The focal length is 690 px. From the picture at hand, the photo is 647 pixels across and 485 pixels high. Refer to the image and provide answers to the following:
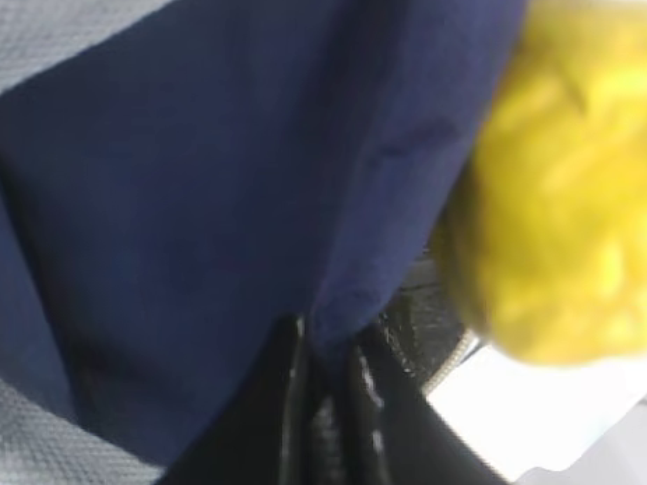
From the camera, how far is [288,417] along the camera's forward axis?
0.287ft

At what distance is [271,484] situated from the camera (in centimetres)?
7.3

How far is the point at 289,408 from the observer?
0.089 metres

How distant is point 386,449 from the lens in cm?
8.0

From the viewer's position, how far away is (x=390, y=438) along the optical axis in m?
0.082

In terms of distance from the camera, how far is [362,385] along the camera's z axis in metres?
0.095

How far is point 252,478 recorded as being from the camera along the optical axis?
0.243 ft

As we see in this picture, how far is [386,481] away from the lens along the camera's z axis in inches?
2.93
